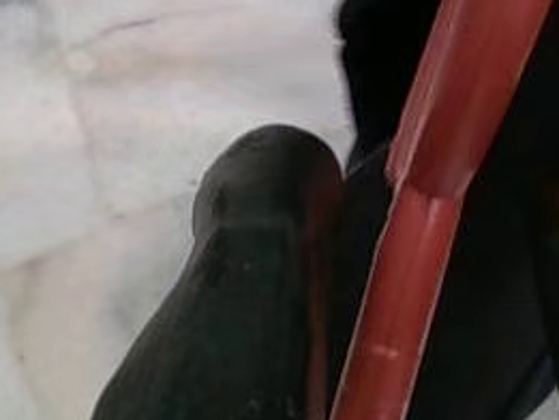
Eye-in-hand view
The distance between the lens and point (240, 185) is 0.085m.
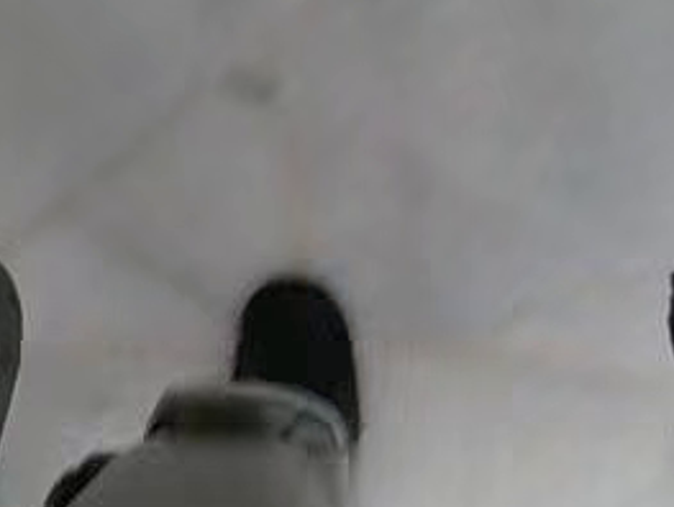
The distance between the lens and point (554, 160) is 0.602m.
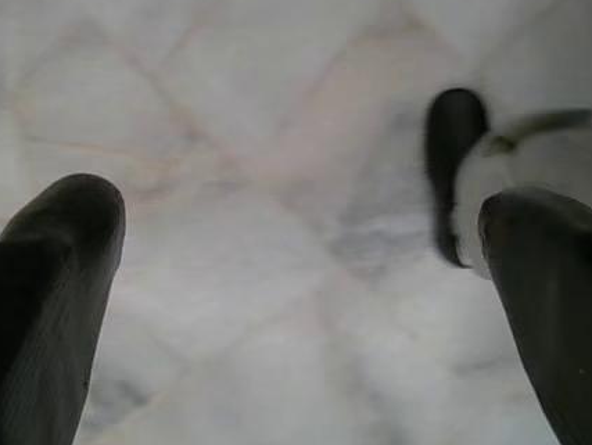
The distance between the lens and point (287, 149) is 0.618m.
